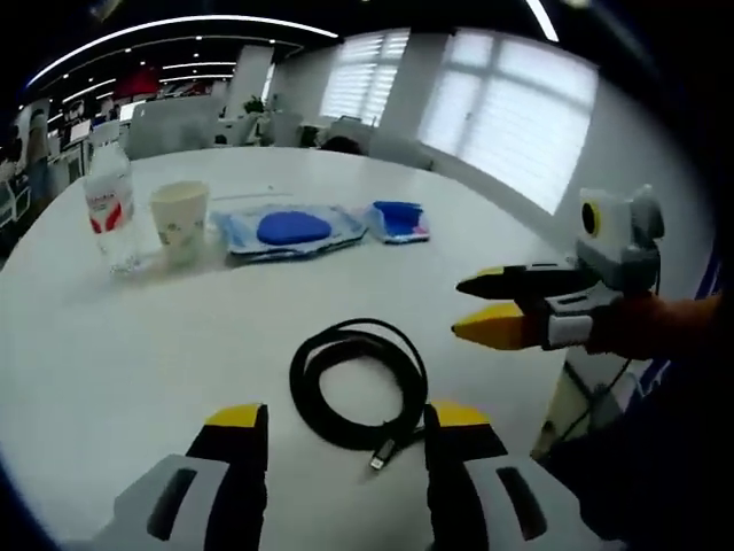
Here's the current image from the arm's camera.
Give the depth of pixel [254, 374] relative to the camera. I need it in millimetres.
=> 173 millimetres.
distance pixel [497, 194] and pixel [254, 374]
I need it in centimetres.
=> 257.2 centimetres.
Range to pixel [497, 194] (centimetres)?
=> 199.8 centimetres.
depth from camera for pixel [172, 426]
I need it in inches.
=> 4.6 inches.
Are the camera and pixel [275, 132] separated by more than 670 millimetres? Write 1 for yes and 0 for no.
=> 1
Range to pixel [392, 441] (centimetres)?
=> 15.0 centimetres.
